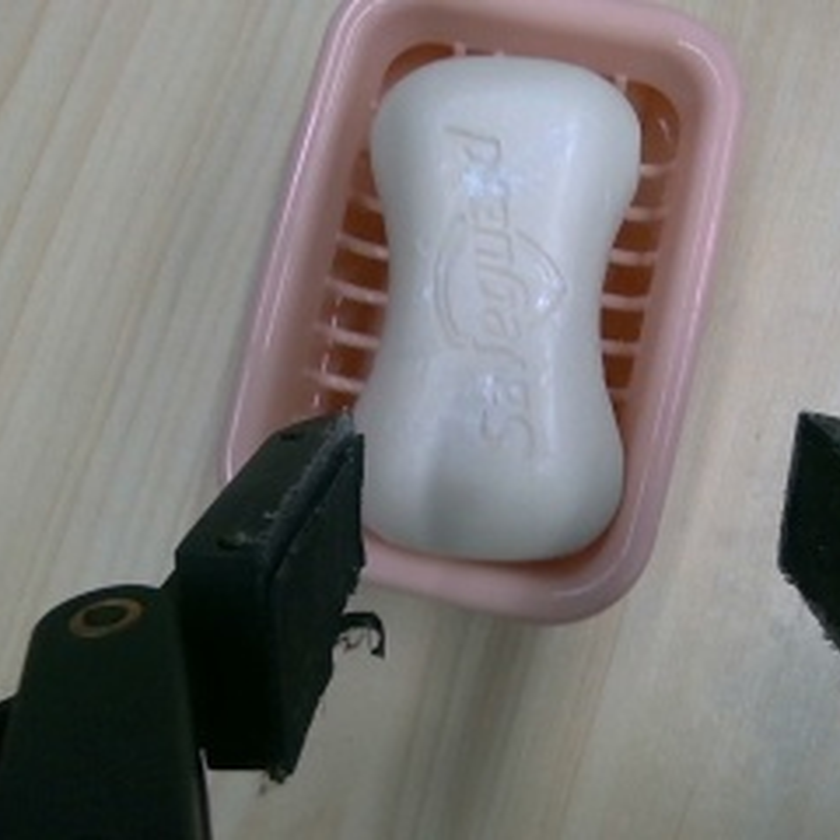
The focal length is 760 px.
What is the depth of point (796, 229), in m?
0.17
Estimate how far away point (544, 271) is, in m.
0.13
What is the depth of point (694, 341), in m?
0.14
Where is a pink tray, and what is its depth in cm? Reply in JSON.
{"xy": [628, 40], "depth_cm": 14.8}
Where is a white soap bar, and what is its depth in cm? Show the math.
Location: (505, 131)
Edge pixels: (484, 559), (510, 59)
Size in pixels = sqrt((510 - 484)^2 + (559 - 59)^2) = 501 px
True size: about 8.8 cm
Depth = focal length * true size / size in pixels = 760 * 8.8 / 501 = 13.3 cm
